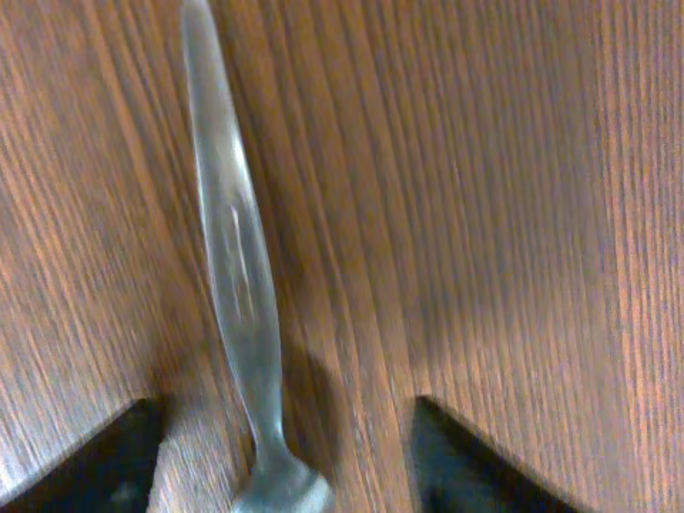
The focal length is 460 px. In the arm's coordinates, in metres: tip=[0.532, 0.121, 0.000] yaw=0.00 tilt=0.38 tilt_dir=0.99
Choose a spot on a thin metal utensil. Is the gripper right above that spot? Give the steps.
Thin metal utensil: pixel (287, 489)
Going straight down, the gripper lands at: (274, 403)
Offset right in the picture ≈ 0.004 m
Offset up in the picture ≈ -0.021 m
Picture right, in the arm's axes = (cos(yaw), sin(yaw)) = (cos(0.00), sin(0.00)) = (1.000, 0.000)
Picture up, in the arm's axes = (-sin(yaw), cos(yaw)) = (0.000, 1.000)
Move = offset right × picture right + offset up × picture up = 0.004 × (1.000, 0.000) + (-0.021) × (0.000, 1.000) = (0.004, -0.021) m
Target = tip + move = (0.532, 0.121) + (0.004, -0.021) = (0.536, 0.100) m
Distance to move = √(0.004² + (-0.021)²) = 0.021 m
Lined up (within 0.02 m)? 0.021 ≥ 0.02, so no
